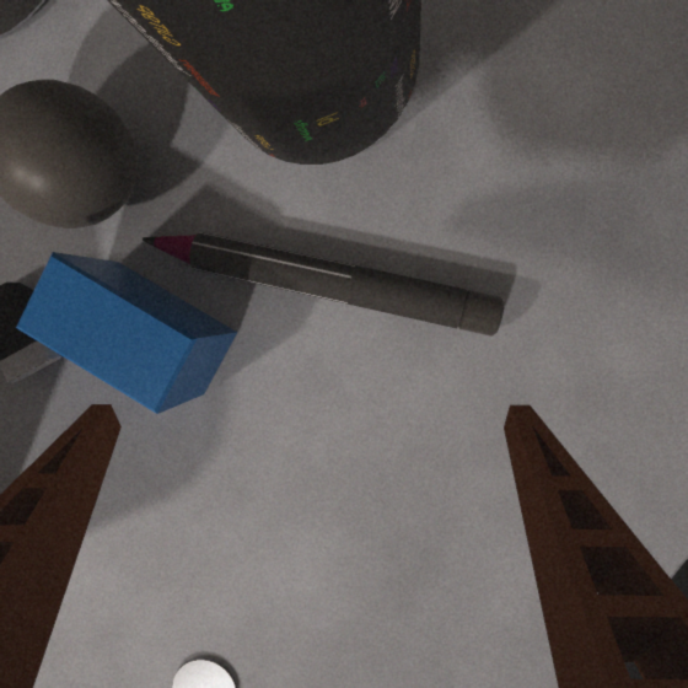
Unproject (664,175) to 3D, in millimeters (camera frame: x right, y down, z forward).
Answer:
(97, -51, 162)

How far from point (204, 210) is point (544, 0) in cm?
12.5

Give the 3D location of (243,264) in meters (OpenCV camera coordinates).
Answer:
(-0.032, -0.025, 0.168)

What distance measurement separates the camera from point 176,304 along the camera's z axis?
6.78 inches

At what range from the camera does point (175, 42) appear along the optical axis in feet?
0.312

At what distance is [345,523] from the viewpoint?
0.599 feet

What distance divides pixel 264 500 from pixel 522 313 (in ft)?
0.352

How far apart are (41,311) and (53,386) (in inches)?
2.02

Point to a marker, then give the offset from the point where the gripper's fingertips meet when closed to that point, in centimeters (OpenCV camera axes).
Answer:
(337, 281), offset (0.5, -3.4, 5.4)

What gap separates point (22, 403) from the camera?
0.639 feet

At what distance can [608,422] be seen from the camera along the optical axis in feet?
0.555

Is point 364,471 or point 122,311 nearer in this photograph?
point 122,311

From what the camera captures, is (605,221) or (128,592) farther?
(128,592)

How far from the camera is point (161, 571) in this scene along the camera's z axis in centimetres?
19.3

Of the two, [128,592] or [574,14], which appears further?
[128,592]

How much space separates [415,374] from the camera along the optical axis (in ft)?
0.577

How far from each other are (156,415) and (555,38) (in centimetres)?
17.9

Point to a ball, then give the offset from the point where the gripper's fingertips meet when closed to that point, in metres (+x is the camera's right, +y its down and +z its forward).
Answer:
[63,155], offset (-0.070, -0.066, 0.035)

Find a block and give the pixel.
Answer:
(125, 331)

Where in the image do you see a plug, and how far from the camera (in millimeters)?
(16, 344), 181 millimeters

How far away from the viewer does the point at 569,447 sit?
171 millimetres
